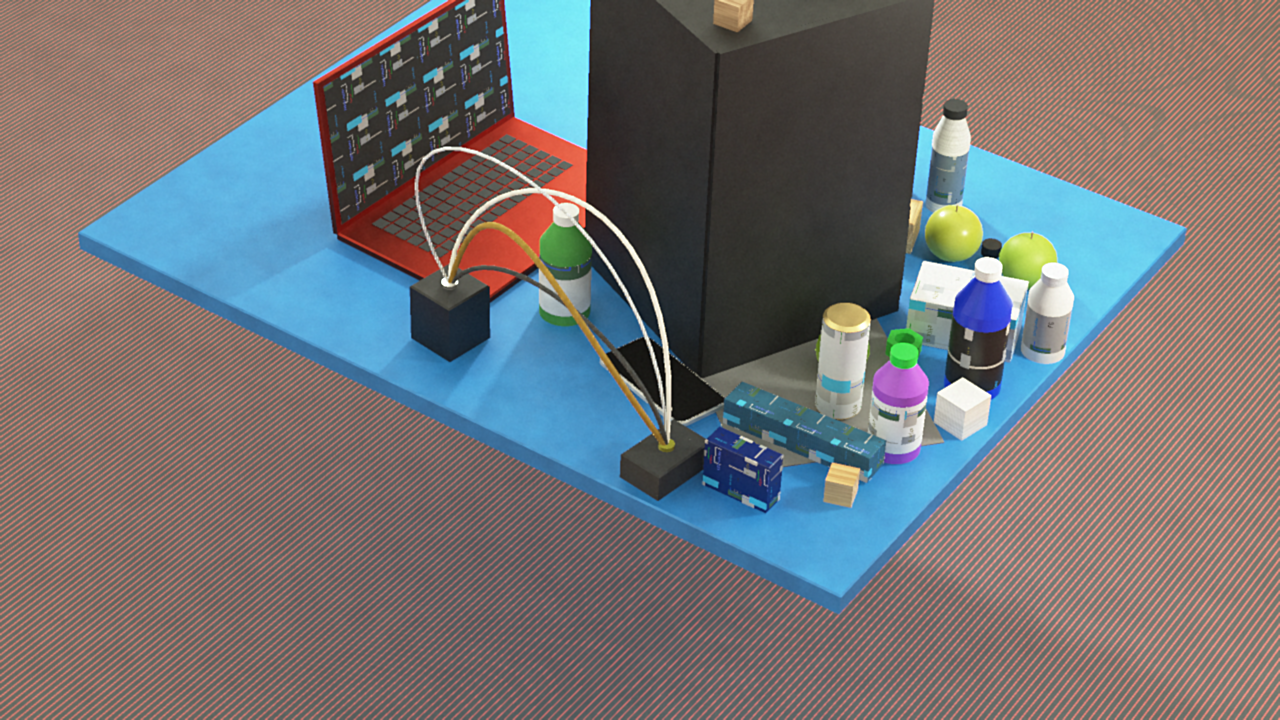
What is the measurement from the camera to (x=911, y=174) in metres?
3.115

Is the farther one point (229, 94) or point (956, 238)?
point (229, 94)

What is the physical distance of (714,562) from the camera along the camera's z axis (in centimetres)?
383.7

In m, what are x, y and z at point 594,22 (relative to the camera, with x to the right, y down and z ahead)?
(-0.052, -0.388, 3.086)

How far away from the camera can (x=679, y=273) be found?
3085mm

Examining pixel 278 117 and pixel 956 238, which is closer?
pixel 956 238

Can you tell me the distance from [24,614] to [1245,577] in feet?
5.663

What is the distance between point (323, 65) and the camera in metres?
4.850

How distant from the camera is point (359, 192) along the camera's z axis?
10.897 ft

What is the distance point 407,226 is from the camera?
3.329 metres

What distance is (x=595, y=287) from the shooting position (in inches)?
128.41

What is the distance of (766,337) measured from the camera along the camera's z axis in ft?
10.312

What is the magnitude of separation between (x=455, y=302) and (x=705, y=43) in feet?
1.490

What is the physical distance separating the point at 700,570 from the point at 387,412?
1.901 feet

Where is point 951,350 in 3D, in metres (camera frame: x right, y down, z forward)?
(0.359, -0.011, 3.089)

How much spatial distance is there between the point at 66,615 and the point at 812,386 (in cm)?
120.0

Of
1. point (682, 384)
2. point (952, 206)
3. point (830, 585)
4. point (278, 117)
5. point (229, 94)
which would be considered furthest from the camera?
point (229, 94)
